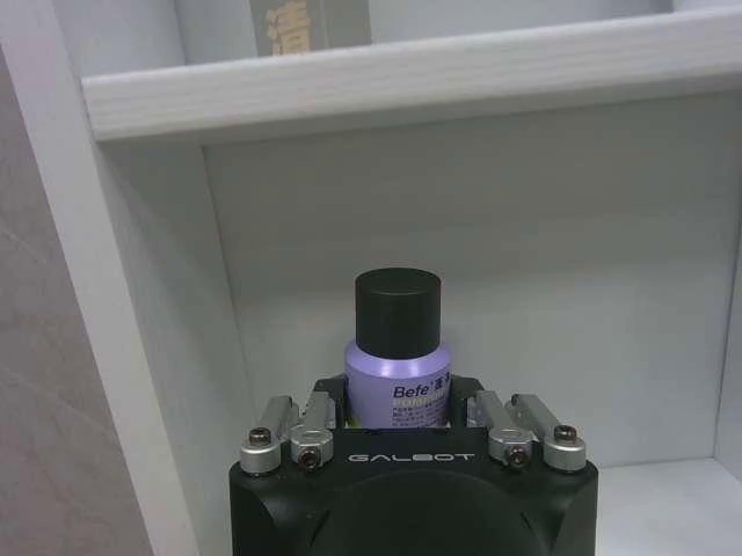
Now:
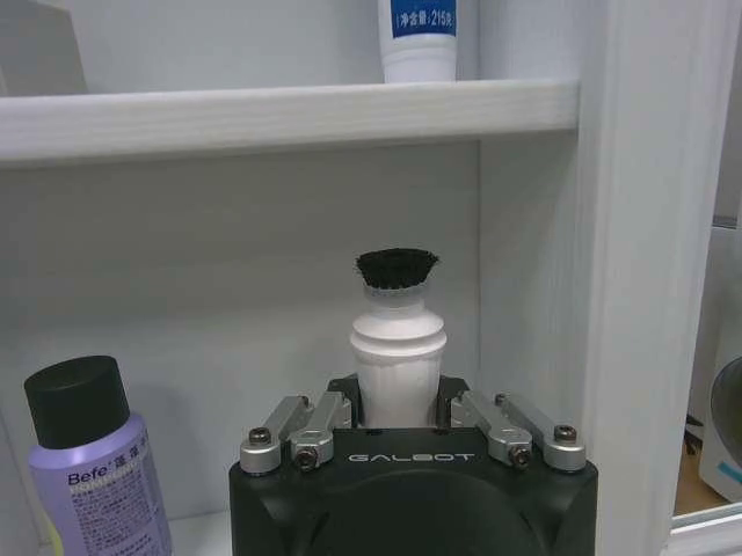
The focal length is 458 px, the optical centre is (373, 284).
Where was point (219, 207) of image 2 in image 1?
[463, 175]
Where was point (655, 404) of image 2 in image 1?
out of view
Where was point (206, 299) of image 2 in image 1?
[441, 271]
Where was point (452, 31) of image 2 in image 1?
out of view
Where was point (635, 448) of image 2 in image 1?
out of view
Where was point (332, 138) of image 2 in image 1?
[702, 75]
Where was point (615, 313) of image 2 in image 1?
out of view
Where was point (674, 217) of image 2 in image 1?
out of view
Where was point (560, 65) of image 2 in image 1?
out of view
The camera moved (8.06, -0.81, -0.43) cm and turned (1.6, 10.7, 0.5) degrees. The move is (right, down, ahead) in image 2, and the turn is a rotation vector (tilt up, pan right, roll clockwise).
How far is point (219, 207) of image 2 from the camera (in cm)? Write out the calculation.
Match in image 1: (463, 175)
Lens distortion: small
Corrected for the turn = (463, 175) rotated by (-1.6, -10.7, -0.5) degrees = (375, 190)
Disparity in x = 375 - 219 = 156 px
Pixels from centre = 375 - 373 = 2 px
Depth = (focal length * move right - pixels from centre * move ahead) / disparity = (458 * 8.06 - 2 * (-0.43)) / 156 = (3691.48 - (-0.86)) / 156 = 3692.34 / 156 = 23.7 cm
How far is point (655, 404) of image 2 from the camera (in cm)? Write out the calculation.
Match in image 1: out of view, so can't triangulate
Estimated depth ~ 17.8 cm
